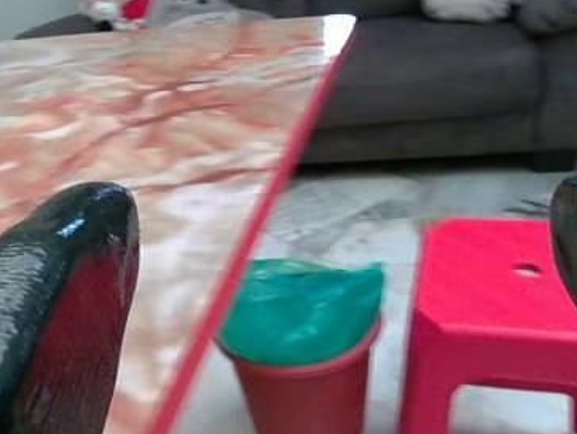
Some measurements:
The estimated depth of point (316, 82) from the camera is 60 cm.
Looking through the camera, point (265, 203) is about 38 cm away.
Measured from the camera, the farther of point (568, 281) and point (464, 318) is point (464, 318).
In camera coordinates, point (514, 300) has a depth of 75 cm.
